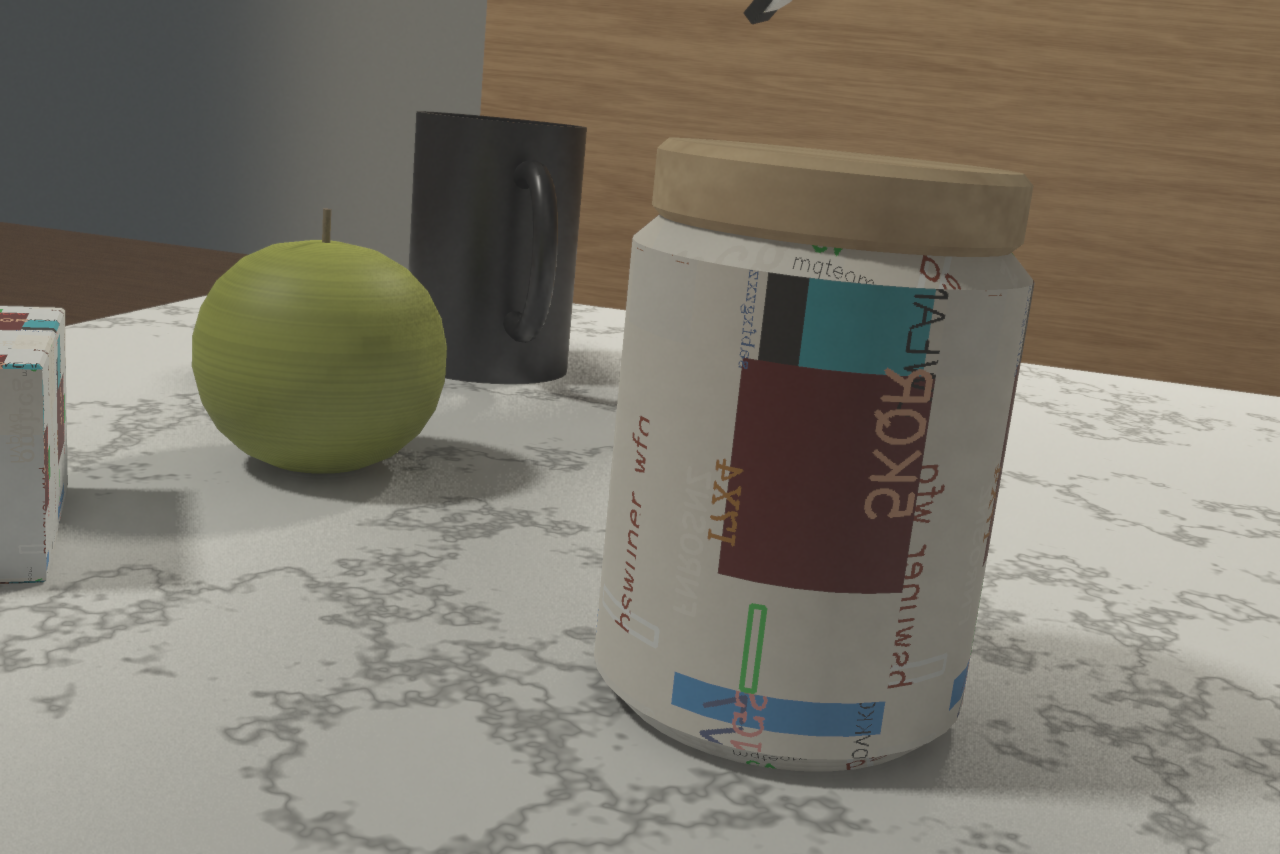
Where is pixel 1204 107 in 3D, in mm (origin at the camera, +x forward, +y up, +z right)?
(942, 236, 418)

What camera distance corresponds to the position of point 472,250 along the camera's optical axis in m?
0.531

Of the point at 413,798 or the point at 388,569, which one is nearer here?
the point at 413,798

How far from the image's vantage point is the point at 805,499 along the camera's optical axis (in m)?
0.227

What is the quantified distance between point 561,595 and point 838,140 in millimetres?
758

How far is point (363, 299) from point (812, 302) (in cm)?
18.8

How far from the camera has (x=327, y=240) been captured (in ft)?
1.281

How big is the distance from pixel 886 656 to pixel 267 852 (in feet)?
0.373

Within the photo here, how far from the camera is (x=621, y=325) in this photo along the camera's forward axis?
719 mm

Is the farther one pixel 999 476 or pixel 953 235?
pixel 999 476

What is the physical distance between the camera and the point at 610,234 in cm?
106.9

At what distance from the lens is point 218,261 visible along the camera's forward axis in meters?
5.282

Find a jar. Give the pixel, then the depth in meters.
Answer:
(809, 448), 0.225 meters

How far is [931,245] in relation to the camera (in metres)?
0.221

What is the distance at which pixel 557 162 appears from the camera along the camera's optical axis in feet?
1.750

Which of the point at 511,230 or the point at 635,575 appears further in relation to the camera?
the point at 511,230

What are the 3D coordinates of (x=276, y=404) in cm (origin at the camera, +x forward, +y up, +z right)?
(36.6, 0.6, -10.4)

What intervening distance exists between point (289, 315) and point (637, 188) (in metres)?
0.718
